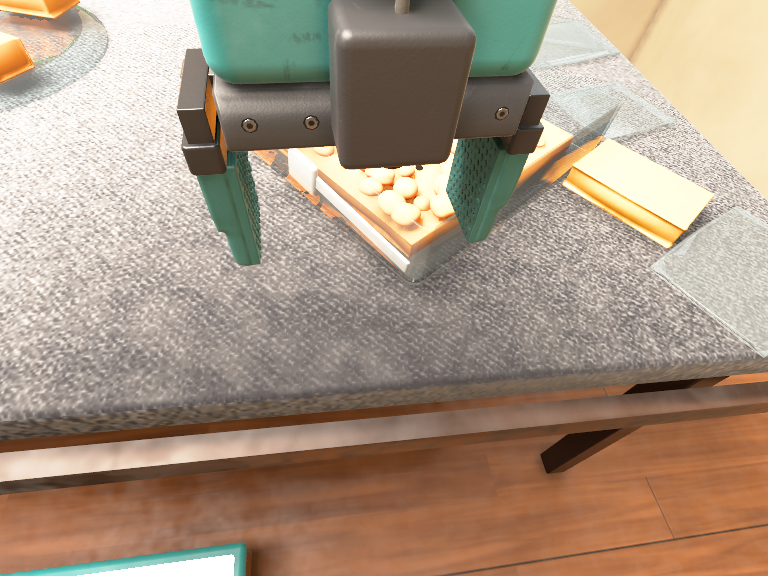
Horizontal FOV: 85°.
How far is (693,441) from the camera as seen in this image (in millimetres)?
1152

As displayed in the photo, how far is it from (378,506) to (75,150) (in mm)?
903

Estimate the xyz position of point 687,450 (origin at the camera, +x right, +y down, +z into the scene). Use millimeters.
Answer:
(825, 441, 1135)

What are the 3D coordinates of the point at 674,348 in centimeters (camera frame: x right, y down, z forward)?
(30.4, 6.3, 43.7)

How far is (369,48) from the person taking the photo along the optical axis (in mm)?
90

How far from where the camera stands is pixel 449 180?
0.693 feet

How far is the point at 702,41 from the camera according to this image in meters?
1.60

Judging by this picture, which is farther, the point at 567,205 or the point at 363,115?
the point at 567,205

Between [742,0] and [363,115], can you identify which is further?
[742,0]

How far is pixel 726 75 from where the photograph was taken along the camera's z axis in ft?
4.97

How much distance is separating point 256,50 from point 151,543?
1.10 meters

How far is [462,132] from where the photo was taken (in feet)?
0.45

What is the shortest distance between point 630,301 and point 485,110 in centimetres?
42.3

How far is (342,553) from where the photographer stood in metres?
0.92

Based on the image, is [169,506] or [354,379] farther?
[169,506]

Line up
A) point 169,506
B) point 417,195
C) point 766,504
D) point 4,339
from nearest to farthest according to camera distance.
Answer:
point 4,339
point 417,195
point 169,506
point 766,504

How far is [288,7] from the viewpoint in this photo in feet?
0.32

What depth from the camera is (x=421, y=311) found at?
43.3 cm

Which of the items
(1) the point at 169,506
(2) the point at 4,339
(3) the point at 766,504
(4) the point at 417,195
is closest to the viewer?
(2) the point at 4,339

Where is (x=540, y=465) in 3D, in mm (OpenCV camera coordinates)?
(402, 456, 1072)

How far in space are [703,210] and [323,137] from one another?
2.148ft

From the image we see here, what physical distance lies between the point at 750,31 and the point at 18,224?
2075mm

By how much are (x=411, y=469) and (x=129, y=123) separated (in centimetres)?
91.9
